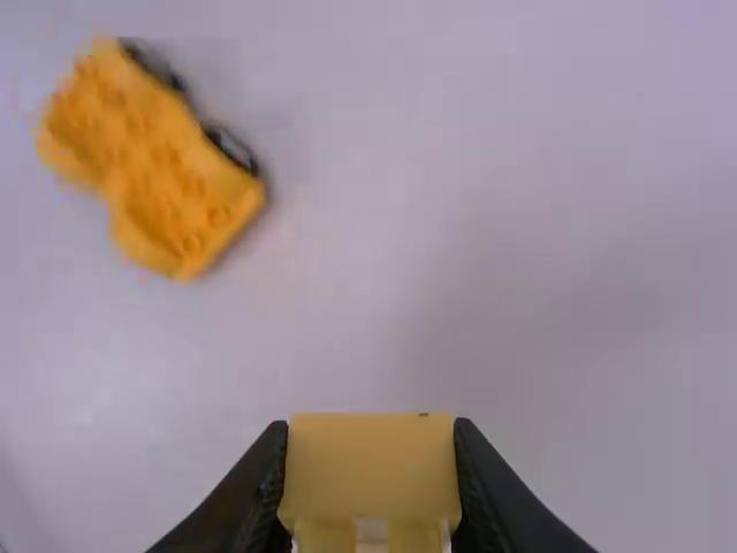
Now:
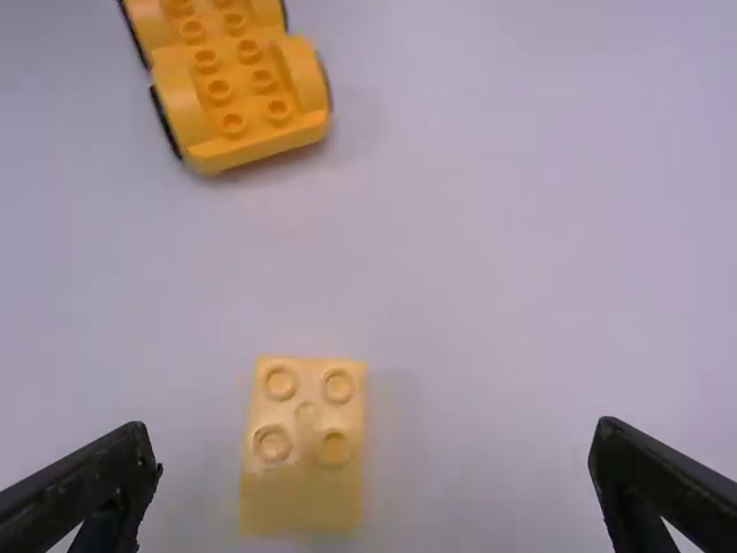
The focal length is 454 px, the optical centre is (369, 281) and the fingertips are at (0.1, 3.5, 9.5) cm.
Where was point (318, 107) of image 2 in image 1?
[244, 191]
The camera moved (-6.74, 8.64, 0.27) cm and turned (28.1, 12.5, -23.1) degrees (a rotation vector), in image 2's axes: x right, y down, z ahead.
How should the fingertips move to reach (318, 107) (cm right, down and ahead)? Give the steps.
Same point in image 1: (244, 191)
Lens distortion: small
Without the rotation = (244, 191) rotated by (-28.1, -12.5, 23.1) degrees = (134, 347)
Parallax in y = 347 - 107 = 240 px
Pixels from centre = 347 - 281 = 66 px
Depth = (focal length * move down - pixels from centre * move ahead) / parallax = (454 * 8.64 - 66 * 0.27) / 240 = (3922.56 - 17.82) / 240 = 3904.74 / 240 = 16.3 cm
Right of the camera = (x - centre x) * depth / focal length = (318 - 369) * 16.3 / 454 = -1.8 cm
Down from the camera = (y - centre y) * depth / focal length = (107 - 281) * 16.3 / 454 = -6.2 cm
Offset = (right, down, depth) - fingertips = (-1.8, -6.2, 16.3) - (0.1, 3.5, 9.5) = (-1.9, -9.7, 6.8) cm
Is that point where the fingertips would close? no
